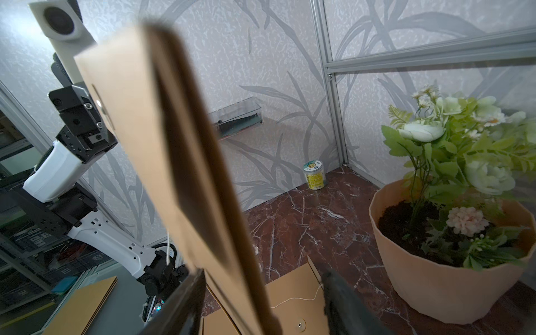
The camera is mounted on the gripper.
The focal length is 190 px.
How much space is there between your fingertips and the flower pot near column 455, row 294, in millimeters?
roughly 358 mm
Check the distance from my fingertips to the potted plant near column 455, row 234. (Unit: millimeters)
roughly 364 mm
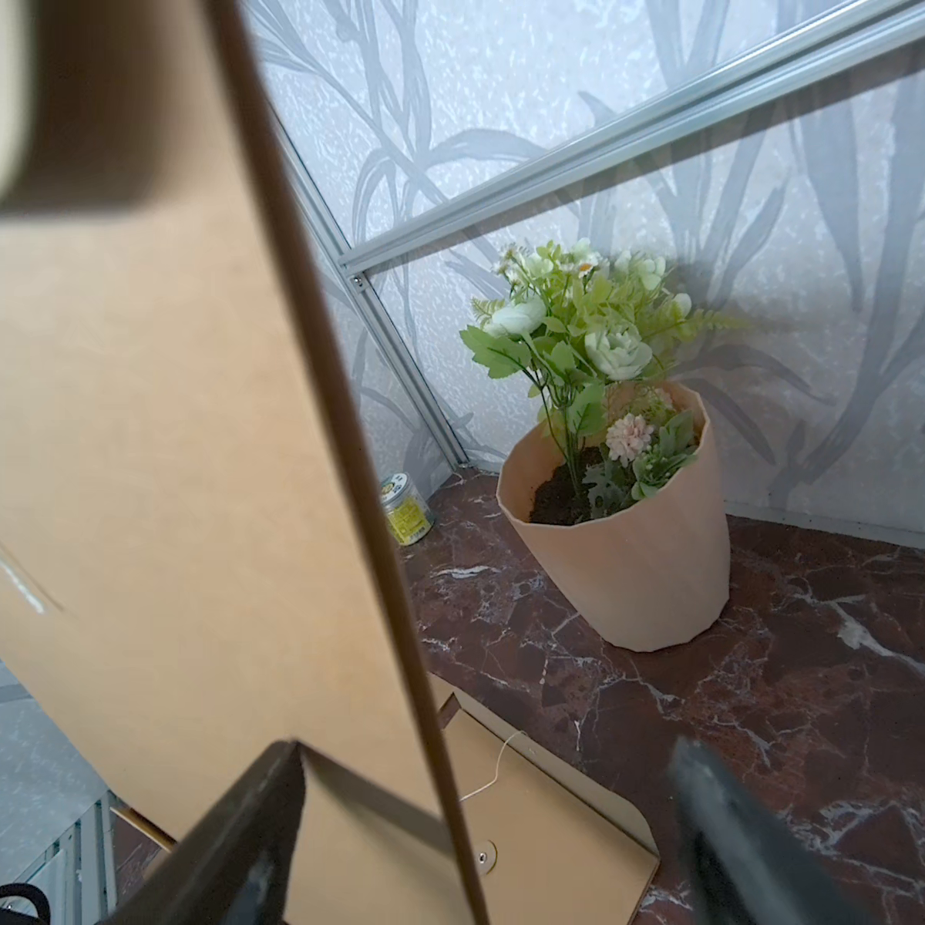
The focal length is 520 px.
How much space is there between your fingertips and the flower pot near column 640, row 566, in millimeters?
roughly 353 mm
